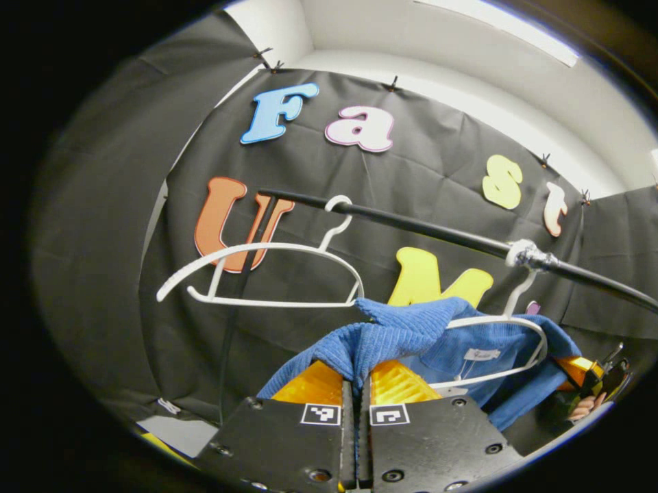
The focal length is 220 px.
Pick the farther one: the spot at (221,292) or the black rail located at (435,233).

The spot at (221,292).

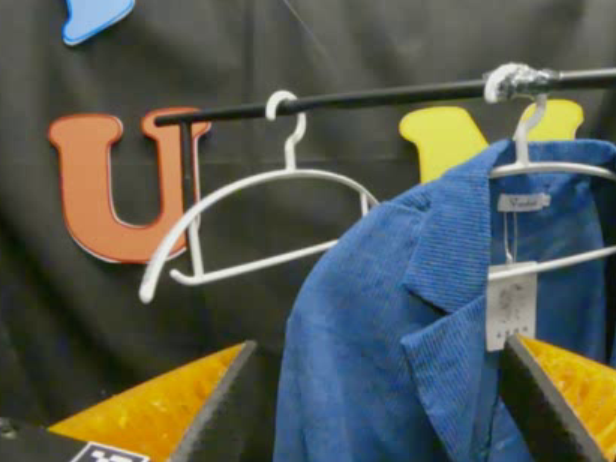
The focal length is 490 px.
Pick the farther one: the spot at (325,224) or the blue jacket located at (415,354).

The spot at (325,224).

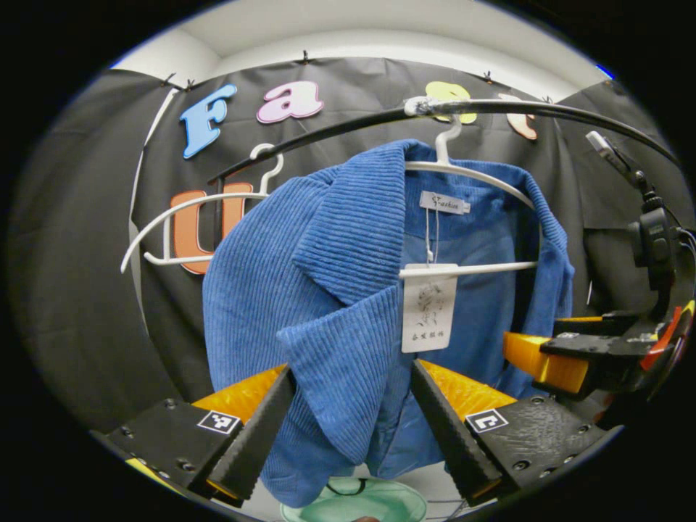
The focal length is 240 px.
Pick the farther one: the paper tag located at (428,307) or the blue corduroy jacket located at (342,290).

The paper tag.

